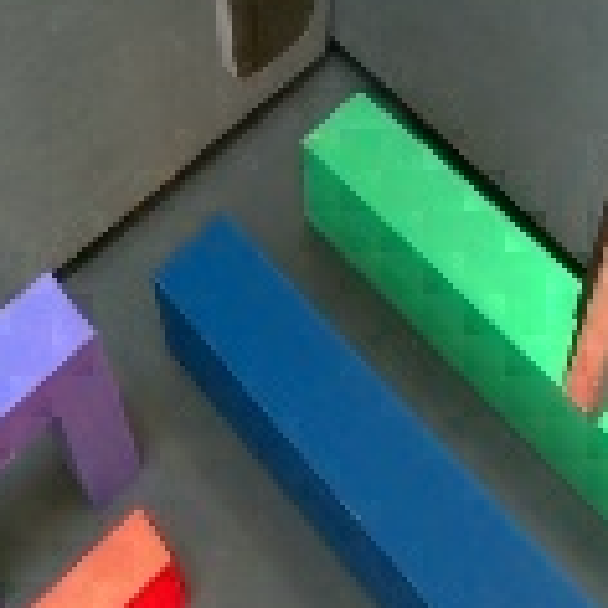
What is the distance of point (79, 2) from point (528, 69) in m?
0.21

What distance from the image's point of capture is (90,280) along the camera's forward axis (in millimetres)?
375

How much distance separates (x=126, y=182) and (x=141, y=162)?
0.01 metres

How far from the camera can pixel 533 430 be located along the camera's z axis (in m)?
0.32

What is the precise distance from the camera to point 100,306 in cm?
36.8

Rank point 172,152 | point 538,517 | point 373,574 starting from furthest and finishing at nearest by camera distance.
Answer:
point 172,152
point 538,517
point 373,574

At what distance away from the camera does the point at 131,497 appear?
32.1 centimetres

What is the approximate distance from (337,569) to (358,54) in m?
0.22

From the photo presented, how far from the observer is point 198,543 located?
1.016ft

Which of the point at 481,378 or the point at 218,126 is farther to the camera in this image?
the point at 218,126

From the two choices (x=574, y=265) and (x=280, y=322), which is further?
(x=574, y=265)

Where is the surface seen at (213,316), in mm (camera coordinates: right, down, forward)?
(-34, 4, 314)

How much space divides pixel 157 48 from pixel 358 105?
98 mm

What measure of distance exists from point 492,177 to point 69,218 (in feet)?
0.64

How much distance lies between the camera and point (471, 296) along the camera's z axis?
31.3 cm

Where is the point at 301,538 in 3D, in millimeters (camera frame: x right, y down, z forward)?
(-1, 67, 308)

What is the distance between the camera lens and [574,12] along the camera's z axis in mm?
362

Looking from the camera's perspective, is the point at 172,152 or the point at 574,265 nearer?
the point at 574,265

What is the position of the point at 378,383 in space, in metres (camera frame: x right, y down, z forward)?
(0.028, 0.022, 0.295)

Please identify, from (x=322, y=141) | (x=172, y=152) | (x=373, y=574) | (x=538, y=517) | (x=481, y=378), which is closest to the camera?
(x=373, y=574)

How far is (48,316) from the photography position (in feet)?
0.92

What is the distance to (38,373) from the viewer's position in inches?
10.52

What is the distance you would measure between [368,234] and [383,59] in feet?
0.33
